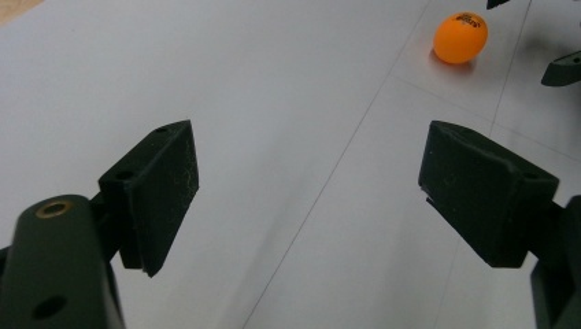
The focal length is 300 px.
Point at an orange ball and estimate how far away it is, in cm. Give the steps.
Position in the image: (461, 37)
Opposite edges: (444, 21), (477, 54)
Apparent size = sqrt((477 - 444)**2 + (54 - 21)**2) = 47 px
Physical size ~ 3.8 cm
Depth = focal length * physical size / apparent size = 300 * 3.8 / 47 = 24.3 cm
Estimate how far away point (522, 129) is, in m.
0.237
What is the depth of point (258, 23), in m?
0.271
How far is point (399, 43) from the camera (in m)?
0.275
